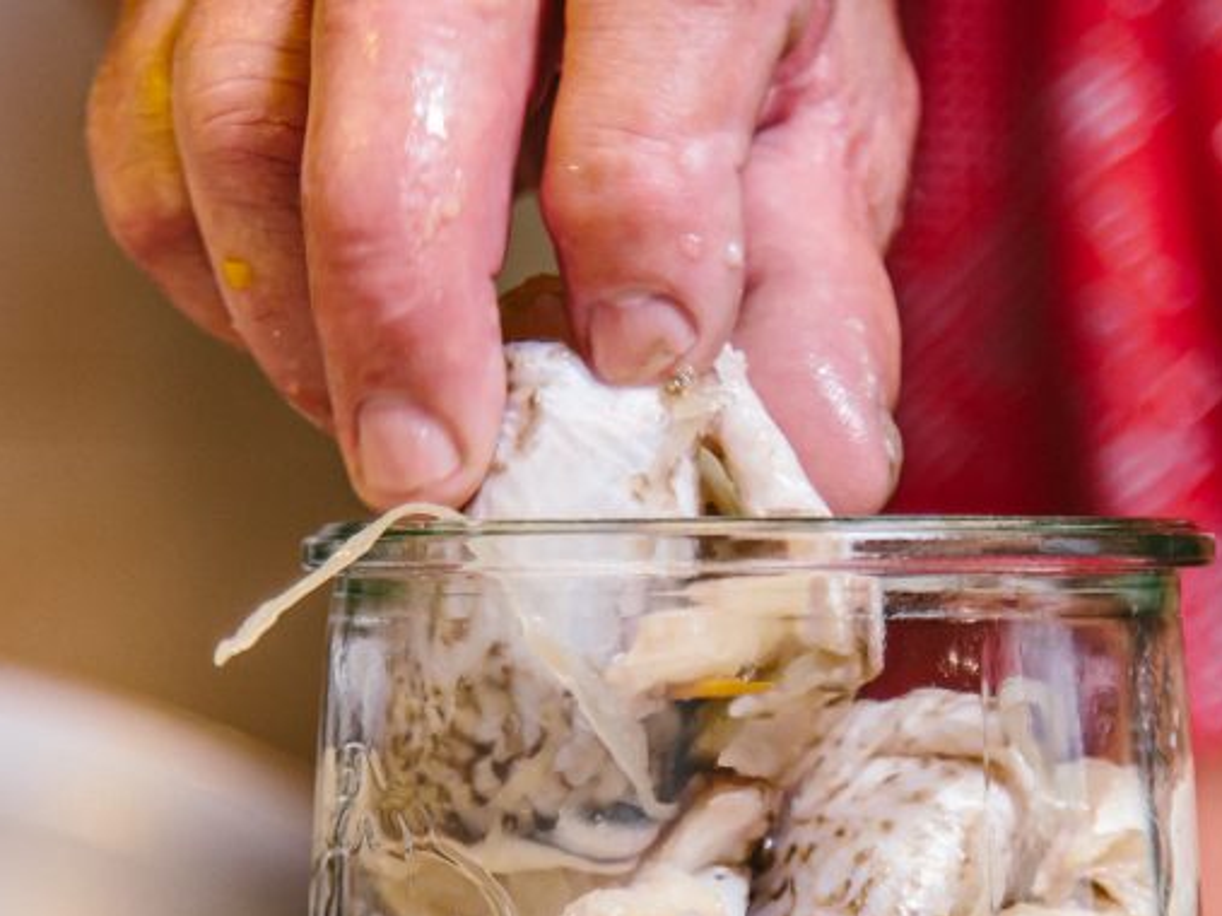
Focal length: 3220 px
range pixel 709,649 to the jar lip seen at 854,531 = 2 cm
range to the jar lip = 38 cm
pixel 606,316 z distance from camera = 43 cm
